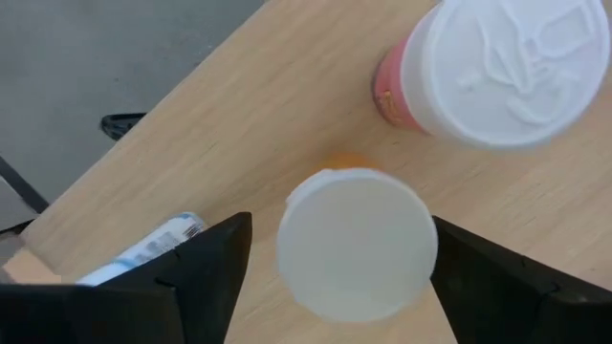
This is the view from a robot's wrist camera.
Based on this photo, what's the distance between the white labelled bottle near [143, 249] and point [240, 135], in cm? Tell me briefly.
Somewhere around 6.2 cm.
Based on this photo, what's the distance between the orange medicine bottle near [354, 244] and the pink bottle near [498, 66], in cm? Tell me briefly.
Somewhere around 5.3 cm.
Based on this photo, what's the distance between point [441, 296] and point [111, 171], in cm? Tell me briefly.
Somewhere around 15.2 cm.
Based on this photo, what's the distance between point [330, 158] and point [45, 241], in cm? Tell me briefly.
Somewhere around 15.3 cm.
Based on this photo, what's the distance between point [84, 73] and point [303, 129], in cm? Tell me briefly.
Somewhere around 115.6 cm.
Seen from the camera, which is farther off, the white labelled bottle near [143, 249] or the orange medicine bottle near [354, 244]? Tell me briefly.
My answer is the white labelled bottle.
camera to the pink bottle near [498, 66] distance pls
Use cm. Tell me briefly.
The camera is 6.4 cm from the pink bottle near [498, 66].
Estimate depth: point [111, 171]. Use cm. Tell me briefly.
Roughly 14.9 cm from the viewpoint.
